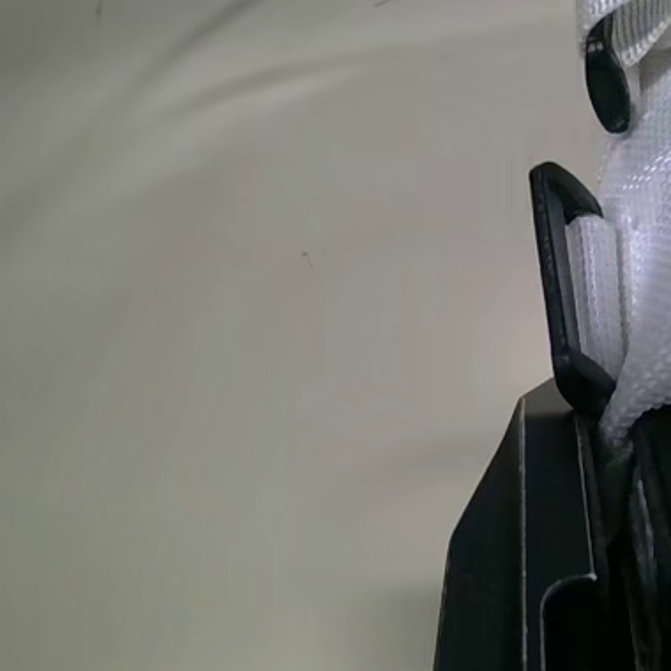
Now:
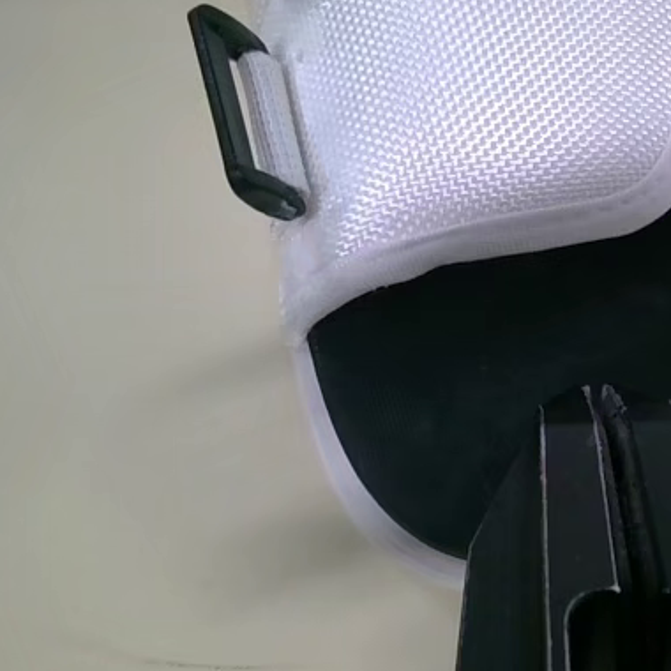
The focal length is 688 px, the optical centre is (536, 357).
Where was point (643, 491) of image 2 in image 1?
on the gripper
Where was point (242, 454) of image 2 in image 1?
hidden
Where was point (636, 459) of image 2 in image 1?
on the gripper
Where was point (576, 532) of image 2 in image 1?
on the gripper
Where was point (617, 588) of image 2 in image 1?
on the gripper
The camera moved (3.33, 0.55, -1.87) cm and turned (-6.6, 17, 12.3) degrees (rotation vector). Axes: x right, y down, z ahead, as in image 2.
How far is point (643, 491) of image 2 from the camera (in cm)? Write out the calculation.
In image 1: it moves with the camera, so can't triangulate
Depth by eye ≈ 6.8 cm
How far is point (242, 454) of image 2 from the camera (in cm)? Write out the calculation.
In image 1: hidden, so can't triangulate
Depth by eye ≈ 13.2 cm
